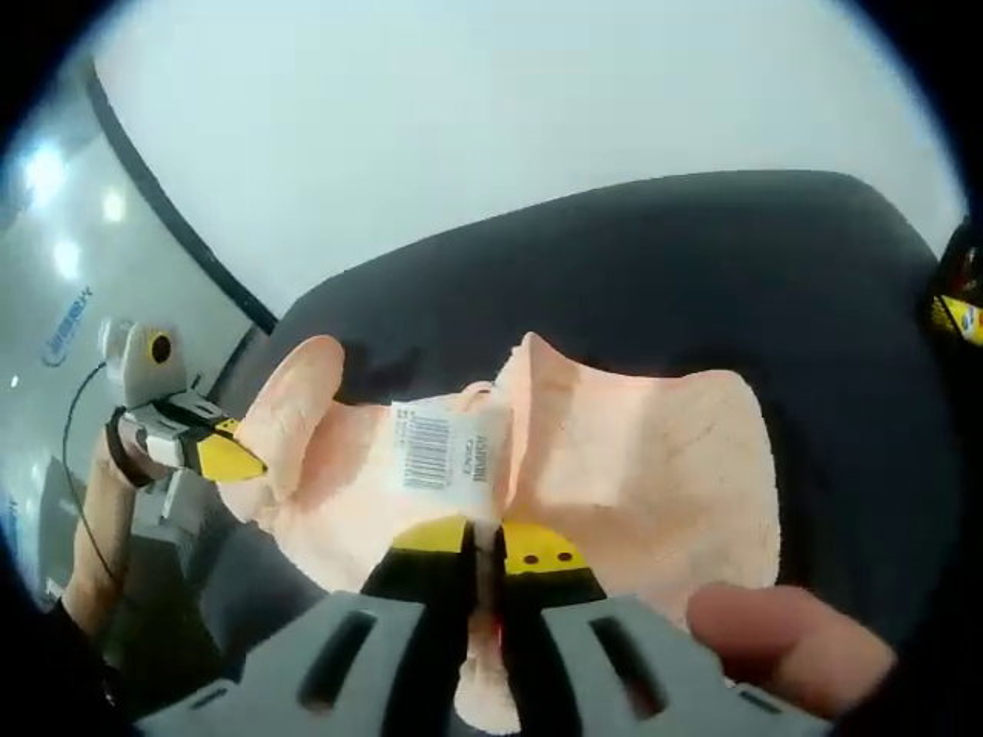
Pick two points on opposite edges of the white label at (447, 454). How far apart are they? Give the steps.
True size ≈ 3.6 cm
Edges: (447, 499), (449, 408)
Apparent size = √((449 − 447)² + (499 − 408)²) = 91 px
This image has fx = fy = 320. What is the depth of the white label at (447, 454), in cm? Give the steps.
Depth = focal length × true size ÷ apparent size = 320 × 3.6 ÷ 91 = 12.7 cm
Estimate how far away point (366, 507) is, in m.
0.21
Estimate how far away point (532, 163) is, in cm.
36.9
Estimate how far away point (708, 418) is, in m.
0.14
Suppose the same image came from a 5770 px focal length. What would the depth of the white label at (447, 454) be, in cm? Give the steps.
Depth = focal length × true size ÷ apparent size = 5770 × 3.6 ÷ 91 = 228.3 cm
